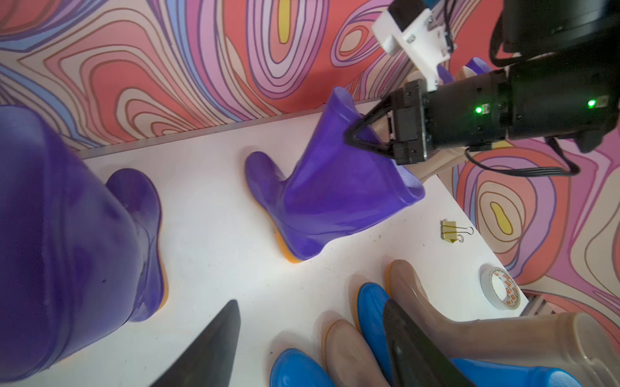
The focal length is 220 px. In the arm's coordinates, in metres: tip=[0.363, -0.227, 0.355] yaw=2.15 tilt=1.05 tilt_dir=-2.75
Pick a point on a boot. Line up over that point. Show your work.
Boot: at (82, 278)
Spot straight below the gripper: (250, 327)
Error right in the picture ≈ -0.139 m
Error up in the picture ≈ 0.024 m
Picture right, in the arm's axes = (cos(yaw), sin(yaw)) = (cos(2.15), sin(2.15)) = (-0.547, 0.837)
Picture up, in the arm's axes = (-sin(yaw), cos(yaw)) = (-0.837, -0.547)
Move = error right × picture right + error up × picture up = -0.139 × (-0.547, 0.837) + 0.024 × (-0.837, -0.547) = (0.056, -0.129) m
Target = tip + move = (0.363, -0.227) + (0.056, -0.129) = (0.419, -0.356) m
Length of the move = √(0.056² + (-0.129)²) = 0.141 m
Lined up before the move (within 0.02 m)? 0.141 ≥ 0.02, so no
